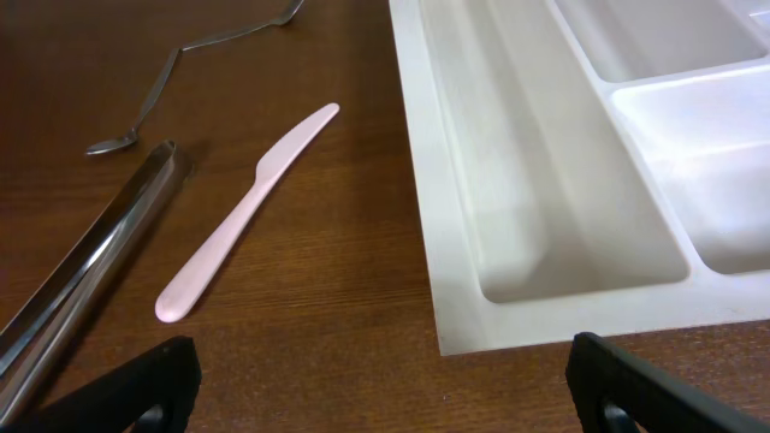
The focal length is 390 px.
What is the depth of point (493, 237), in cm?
20.7
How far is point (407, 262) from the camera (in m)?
0.210
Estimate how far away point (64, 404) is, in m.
0.062
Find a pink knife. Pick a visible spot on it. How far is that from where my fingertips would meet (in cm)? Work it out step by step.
Where the fingertips would meet: pixel (382, 355), depth ~ 9.5 cm
Pink knife: pixel (185, 288), depth ~ 21.8 cm
Forward = object depth - fingertip depth = 21.8 - 9.5 = 12.3 cm
Right of the fingertips ~ -11.2 cm
Down from the fingertips ~ 0.6 cm
Total distance = sqrt(forward**2 + right**2 + down**2) = sqrt(12.3**2 + (-11.2)**2 + 0.6**2) = 16.6 cm
